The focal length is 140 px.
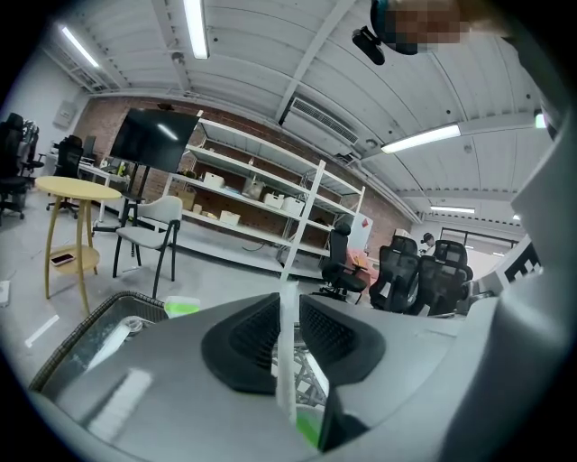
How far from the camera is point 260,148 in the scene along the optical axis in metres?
1.888

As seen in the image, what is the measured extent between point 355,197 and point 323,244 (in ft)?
4.549

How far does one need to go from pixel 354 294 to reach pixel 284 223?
190.8 cm

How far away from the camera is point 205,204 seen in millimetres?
2084

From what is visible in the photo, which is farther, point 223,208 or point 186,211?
point 223,208

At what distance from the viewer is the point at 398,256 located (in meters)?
1.150

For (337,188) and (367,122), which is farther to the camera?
(337,188)

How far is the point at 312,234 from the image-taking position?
2754mm

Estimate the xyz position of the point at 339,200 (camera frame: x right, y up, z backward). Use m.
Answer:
(1.149, 0.621, -2.857)

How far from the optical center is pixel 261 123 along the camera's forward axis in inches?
84.53

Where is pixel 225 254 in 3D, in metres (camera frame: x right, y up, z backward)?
(-0.862, -0.366, -1.807)

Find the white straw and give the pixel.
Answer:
[286, 347]

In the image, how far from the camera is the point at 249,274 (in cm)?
184.5

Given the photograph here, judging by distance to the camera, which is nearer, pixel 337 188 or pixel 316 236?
pixel 337 188

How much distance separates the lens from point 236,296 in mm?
1284

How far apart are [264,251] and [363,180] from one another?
2888mm

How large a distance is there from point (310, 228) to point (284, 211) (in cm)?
100.2

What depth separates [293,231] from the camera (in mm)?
2572
